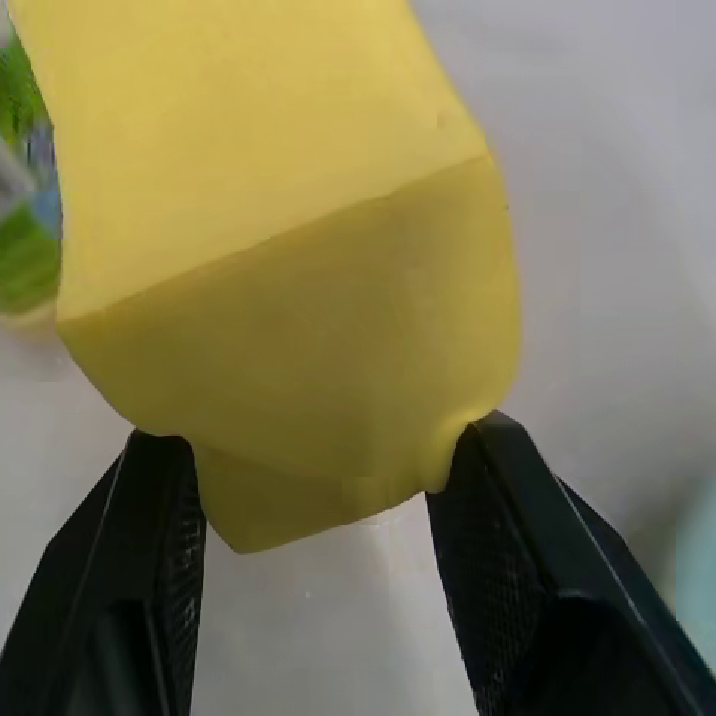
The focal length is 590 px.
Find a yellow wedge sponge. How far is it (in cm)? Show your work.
Location: (288, 294)
Opposite edges: (62, 286), (506, 218)
Span in the image = sqrt((506 - 62)^2 + (286 - 218)^2) = 449 px
True span ≈ 4.7 cm
Distance = focal length * true span / span in the image = 590 * 4.7 / 449 = 6.2 cm
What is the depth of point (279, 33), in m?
0.07
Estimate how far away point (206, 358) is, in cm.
6.2
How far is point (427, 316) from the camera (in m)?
0.06
